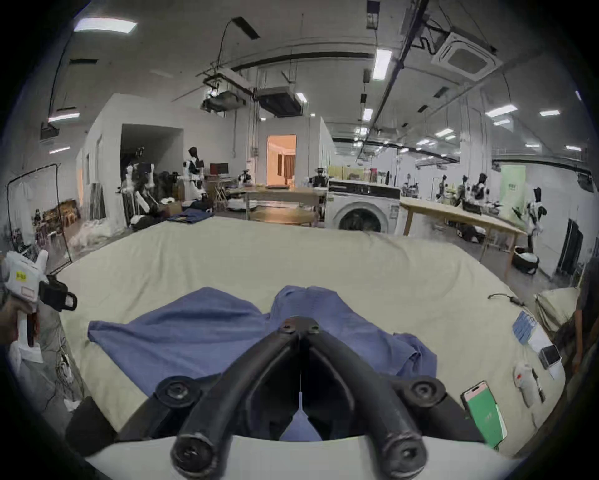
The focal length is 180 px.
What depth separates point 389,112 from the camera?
613.6cm

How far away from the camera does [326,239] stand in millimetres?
840

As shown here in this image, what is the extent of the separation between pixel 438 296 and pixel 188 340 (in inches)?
25.48

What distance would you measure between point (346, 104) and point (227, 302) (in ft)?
29.193

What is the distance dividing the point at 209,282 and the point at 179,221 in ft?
2.564

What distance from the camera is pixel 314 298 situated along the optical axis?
36.2cm

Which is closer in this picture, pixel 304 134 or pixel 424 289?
pixel 424 289

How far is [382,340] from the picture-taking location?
0.265 meters

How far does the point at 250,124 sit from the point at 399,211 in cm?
601.0

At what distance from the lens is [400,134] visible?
646.7 centimetres

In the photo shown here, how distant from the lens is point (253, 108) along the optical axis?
5012 mm

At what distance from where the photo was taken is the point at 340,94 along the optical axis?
6.009 metres

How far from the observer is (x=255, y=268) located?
552 millimetres

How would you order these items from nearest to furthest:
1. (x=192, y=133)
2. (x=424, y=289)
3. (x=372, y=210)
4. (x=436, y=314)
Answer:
(x=436, y=314)
(x=424, y=289)
(x=372, y=210)
(x=192, y=133)

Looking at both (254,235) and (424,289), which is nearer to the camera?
(424,289)

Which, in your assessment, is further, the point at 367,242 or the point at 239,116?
the point at 239,116

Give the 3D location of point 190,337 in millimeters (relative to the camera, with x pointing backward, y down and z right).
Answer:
(-266, 187, -211)

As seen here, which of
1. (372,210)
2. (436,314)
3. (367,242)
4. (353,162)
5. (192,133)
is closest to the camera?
(436,314)

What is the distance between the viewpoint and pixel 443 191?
451.5cm

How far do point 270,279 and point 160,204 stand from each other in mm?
3199

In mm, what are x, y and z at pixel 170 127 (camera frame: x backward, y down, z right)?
(-3212, -2951, -3392)

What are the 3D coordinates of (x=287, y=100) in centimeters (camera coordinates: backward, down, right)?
(-421.4, -415.0, -35.1)

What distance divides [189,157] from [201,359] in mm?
5413
